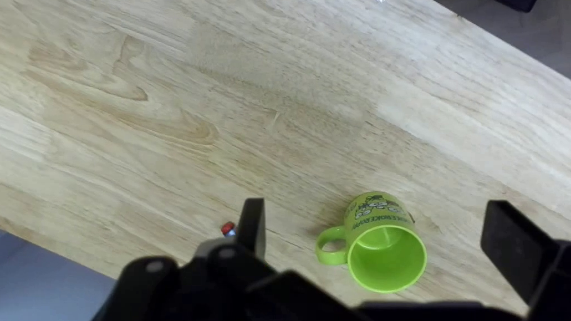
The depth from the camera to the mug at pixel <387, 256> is 50.3 cm.
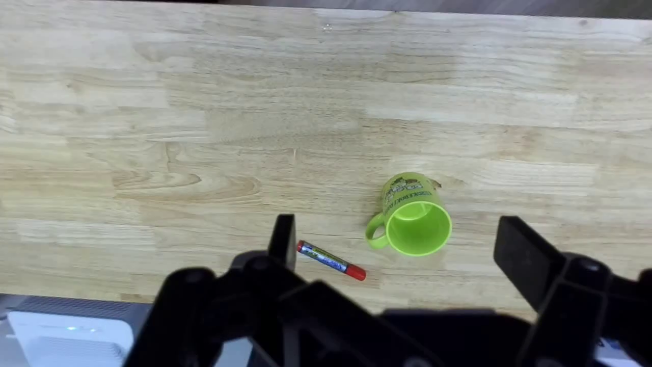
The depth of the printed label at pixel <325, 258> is 62.3 cm.
